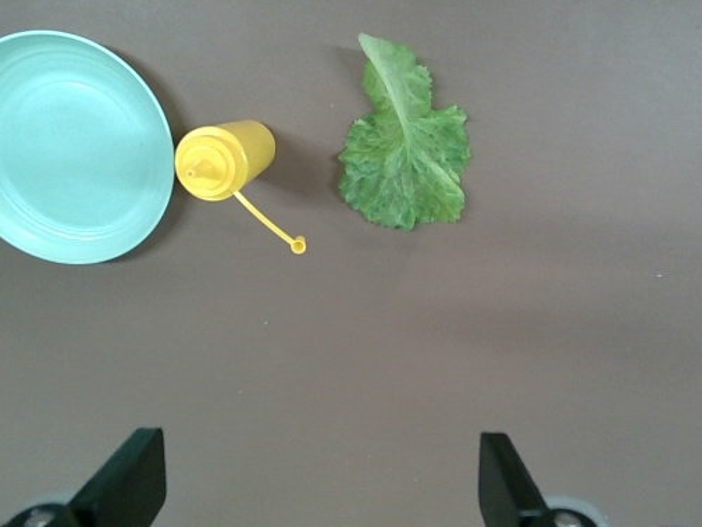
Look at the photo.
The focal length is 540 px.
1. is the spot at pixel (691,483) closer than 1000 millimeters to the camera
Yes
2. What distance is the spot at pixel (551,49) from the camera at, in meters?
0.446 meters
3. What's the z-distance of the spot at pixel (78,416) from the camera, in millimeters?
574 millimeters
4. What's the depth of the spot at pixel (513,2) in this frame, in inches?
17.2 inches
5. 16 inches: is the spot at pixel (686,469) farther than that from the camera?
Yes
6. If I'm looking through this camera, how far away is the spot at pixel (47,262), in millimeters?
522 millimeters
